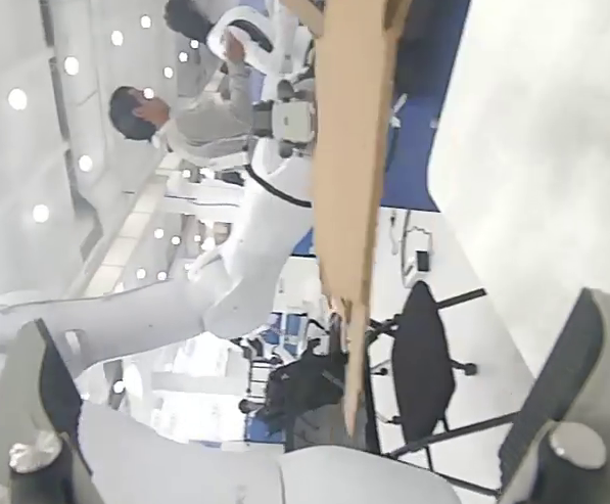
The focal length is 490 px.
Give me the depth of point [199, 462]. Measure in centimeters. approximately 45.4 cm
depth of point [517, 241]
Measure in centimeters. approximately 50.5 cm
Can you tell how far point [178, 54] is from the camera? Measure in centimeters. approximately 695.9 cm
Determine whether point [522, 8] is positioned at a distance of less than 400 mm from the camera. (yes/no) no
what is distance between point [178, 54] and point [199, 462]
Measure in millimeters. approximately 7326 mm
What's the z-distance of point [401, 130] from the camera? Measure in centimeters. approximately 116.8 cm
